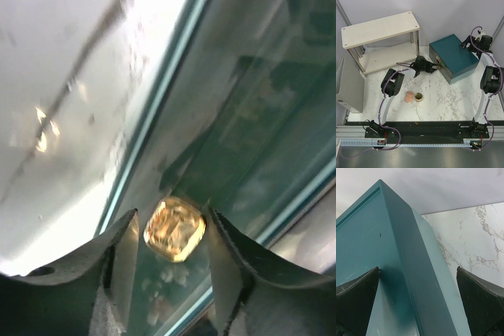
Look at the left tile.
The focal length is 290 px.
To fit around the drawer knob at (x=174, y=229), the fingers should spread 2.9 cm.
The camera is separated from the drawer knob at (x=174, y=229) by 15.1 cm.
